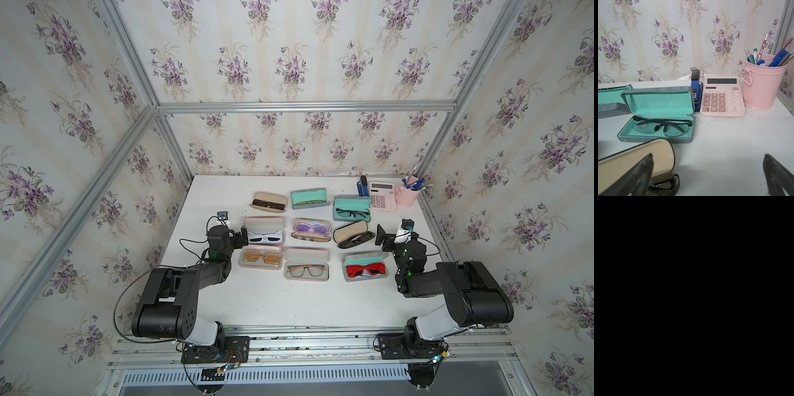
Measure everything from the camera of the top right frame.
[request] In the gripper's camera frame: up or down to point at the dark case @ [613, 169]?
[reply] That's a move down.
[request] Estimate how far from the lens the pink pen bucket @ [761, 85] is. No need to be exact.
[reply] Depth: 273 mm.
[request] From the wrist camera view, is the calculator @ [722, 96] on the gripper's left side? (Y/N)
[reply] N
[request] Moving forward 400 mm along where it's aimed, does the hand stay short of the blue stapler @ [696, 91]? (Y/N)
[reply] N
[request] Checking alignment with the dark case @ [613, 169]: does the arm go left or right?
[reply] left
